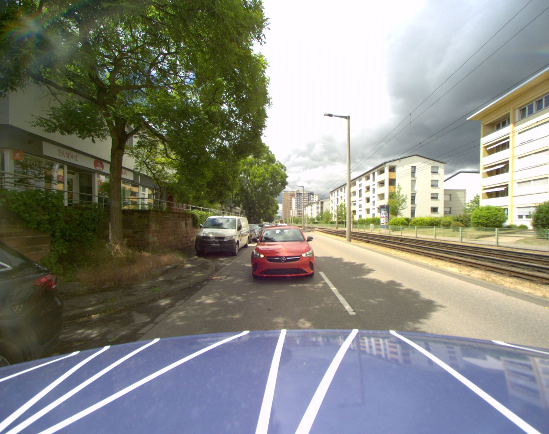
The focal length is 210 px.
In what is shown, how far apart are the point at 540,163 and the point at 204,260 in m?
31.3

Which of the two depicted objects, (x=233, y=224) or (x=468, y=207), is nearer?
(x=233, y=224)

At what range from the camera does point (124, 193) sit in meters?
13.5

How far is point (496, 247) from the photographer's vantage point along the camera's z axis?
462 inches

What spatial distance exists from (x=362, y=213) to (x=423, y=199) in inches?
568

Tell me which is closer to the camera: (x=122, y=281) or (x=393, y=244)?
(x=122, y=281)

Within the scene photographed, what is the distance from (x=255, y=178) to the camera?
30.4 meters

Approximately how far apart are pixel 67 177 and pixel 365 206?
5299 cm

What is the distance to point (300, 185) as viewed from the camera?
47573 mm

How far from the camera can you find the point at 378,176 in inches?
1806

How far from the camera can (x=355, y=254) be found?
31.6 ft

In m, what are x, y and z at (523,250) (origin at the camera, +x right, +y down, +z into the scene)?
(13.00, 1.76, 10.36)

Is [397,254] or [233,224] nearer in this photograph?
[397,254]

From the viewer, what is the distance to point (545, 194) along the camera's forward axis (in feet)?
61.7

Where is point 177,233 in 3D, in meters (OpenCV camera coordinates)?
(-4.48, 0.76, 10.08)

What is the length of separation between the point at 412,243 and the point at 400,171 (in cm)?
3224

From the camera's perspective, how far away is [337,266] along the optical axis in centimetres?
730

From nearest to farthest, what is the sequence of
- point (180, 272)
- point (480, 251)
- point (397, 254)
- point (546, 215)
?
point (180, 272) < point (397, 254) < point (480, 251) < point (546, 215)

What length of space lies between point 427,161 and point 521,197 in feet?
76.1

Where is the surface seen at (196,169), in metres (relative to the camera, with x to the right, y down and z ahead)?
(-1.75, -1.06, 4.91)

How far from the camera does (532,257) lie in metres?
8.96

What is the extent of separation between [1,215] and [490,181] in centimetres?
3739

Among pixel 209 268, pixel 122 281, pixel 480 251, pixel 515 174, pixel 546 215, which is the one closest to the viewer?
pixel 122 281
